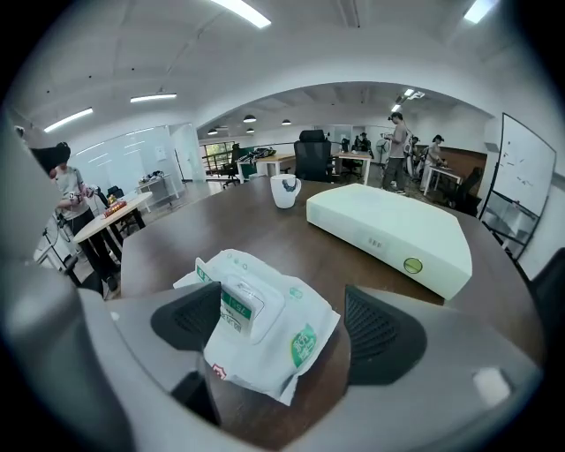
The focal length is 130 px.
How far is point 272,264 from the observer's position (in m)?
0.229

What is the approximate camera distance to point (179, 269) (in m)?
0.222

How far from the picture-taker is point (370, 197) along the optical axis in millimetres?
294

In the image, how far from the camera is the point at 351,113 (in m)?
3.576

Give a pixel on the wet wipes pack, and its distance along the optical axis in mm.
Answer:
[264,345], 97 mm

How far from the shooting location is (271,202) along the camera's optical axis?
474mm

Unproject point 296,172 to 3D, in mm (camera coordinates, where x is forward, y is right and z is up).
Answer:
(1876, 195, 719)

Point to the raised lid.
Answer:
[240,304]

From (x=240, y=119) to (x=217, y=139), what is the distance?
1280mm

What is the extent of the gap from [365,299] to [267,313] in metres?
0.103

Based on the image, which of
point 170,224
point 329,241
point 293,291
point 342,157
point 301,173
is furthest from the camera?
point 342,157

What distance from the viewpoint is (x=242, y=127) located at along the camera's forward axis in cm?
461.0

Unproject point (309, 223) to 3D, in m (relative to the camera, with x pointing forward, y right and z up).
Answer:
(0.334, 0.067, -0.005)

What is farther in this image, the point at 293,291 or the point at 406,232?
the point at 406,232

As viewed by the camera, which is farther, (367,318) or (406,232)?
(406,232)

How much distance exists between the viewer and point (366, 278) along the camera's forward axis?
0.597 ft

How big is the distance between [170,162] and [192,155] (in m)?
1.084

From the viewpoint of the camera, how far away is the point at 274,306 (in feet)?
0.423

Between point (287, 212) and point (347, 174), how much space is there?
4.159 m
